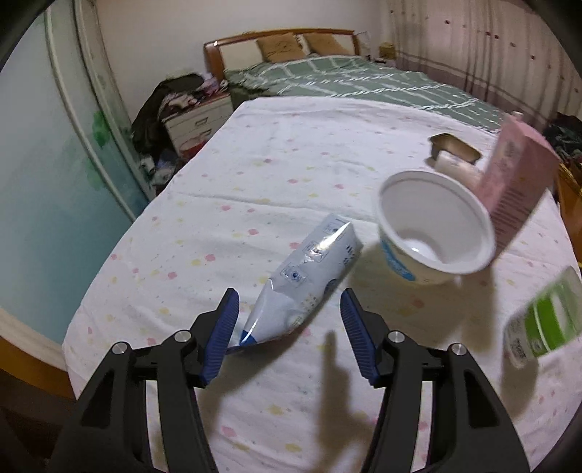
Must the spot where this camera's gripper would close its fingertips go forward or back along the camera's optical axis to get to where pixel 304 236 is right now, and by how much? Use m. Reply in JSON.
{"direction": "forward", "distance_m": 0.062}

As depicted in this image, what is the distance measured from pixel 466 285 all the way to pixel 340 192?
15.2 centimetres

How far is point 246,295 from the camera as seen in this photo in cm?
16.1

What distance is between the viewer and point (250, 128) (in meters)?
0.35

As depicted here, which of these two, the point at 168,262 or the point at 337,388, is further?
the point at 168,262

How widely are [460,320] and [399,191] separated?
0.11m

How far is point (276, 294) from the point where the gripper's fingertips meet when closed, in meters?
0.008

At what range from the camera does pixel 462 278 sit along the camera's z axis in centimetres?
14.4

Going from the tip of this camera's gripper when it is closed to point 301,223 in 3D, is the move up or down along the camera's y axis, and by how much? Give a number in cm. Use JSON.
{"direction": "up", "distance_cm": 4.9}

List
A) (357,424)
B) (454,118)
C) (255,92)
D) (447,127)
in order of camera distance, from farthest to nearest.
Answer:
(255,92), (454,118), (447,127), (357,424)

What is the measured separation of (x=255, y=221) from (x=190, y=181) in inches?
5.20

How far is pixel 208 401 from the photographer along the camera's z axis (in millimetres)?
113

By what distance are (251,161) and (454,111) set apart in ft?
4.27

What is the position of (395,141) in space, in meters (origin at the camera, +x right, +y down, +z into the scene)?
(0.159, -0.144, 0.283)

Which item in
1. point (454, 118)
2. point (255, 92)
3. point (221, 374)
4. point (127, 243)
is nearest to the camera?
point (221, 374)

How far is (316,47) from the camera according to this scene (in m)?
1.77

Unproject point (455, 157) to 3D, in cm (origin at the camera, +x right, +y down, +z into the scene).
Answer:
(17.2, -8.3, 17.2)

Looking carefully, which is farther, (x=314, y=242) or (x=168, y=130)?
(x=168, y=130)

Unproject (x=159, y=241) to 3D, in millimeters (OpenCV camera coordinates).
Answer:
(-135, 4, 208)

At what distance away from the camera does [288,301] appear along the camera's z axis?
5.08 inches

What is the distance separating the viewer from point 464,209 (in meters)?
0.13

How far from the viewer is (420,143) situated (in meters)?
0.28

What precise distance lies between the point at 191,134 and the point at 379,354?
1977 mm

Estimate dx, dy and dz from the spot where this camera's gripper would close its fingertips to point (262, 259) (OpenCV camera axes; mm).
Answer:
(-22, -19, 52)

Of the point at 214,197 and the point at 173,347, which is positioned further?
the point at 214,197

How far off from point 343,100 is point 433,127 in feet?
0.57

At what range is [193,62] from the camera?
1.49m
